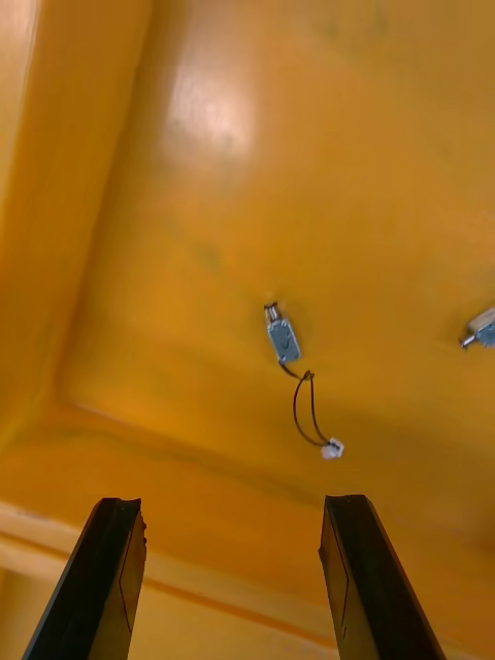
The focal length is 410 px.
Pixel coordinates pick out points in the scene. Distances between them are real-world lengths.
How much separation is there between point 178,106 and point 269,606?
21.1 cm

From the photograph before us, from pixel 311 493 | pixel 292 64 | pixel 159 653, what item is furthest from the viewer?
pixel 159 653

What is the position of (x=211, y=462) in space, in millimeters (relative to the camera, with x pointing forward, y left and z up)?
(217, 14, -77)

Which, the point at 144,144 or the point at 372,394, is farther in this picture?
the point at 372,394

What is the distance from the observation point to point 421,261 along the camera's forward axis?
0.596ft

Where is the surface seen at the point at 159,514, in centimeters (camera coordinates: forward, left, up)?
(17.8, 3.5, -8.6)

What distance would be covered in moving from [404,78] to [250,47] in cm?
6.2

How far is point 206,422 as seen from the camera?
21.4cm

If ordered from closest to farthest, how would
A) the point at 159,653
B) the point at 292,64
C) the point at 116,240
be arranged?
the point at 292,64 < the point at 116,240 < the point at 159,653

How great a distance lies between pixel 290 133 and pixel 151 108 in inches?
2.31

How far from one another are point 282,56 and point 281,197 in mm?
54

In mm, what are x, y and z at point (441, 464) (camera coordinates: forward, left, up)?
(216, -110, -78)

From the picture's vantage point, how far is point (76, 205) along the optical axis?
0.163m

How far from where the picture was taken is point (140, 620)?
267 mm

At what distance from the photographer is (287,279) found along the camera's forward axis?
0.187m

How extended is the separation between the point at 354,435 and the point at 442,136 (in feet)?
0.480

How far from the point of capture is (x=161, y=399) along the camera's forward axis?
0.692ft

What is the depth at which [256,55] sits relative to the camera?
0.521ft

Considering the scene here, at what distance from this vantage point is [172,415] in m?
0.214

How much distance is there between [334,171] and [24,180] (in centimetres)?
11.9

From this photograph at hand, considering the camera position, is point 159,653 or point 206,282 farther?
point 159,653

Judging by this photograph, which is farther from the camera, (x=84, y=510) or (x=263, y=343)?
(x=263, y=343)

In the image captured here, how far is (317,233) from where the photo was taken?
18.0 cm
